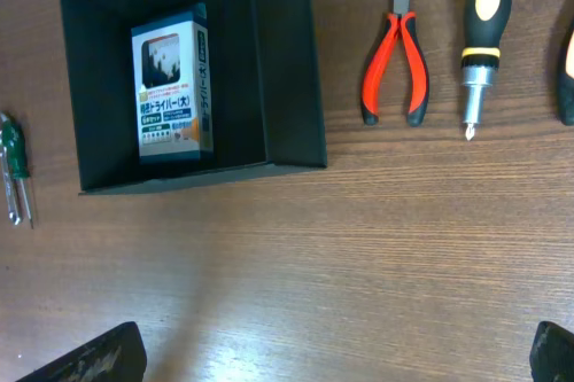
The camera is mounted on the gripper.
**Question:** on the wrist cam picture how far up or down is the box at (170, 39) from where the fingers aim
Answer in a sentence.
**Answer:** In the gripper's own frame, the box at (170, 39)'s up/down displacement from the approach line is 0.069 m up.

**Question:** Suppose you drive the end effector forward by 0.7 m. Would you still come up short of the box at (170, 39)?
**Answer:** No

**Question:** What planar move lines the claw up with the pliers at (400, 18), no forward motion? Answer in a sentence.
**Answer:** Pointing the fingers straight at the pliers at (400, 18) calls for a shift of 0.042 m to the right and 0.083 m up.

**Question:** How much reach is still needed along the approach axis to get level with the pliers at (400, 18)? Answer in a sentence.
**Answer:** The fingertips would draw level with the pliers at (400, 18) after a forward move of 0.238 m.

**Question:** Can you confirm the box at (170, 39) lies to the right of the end effector?
**Answer:** No

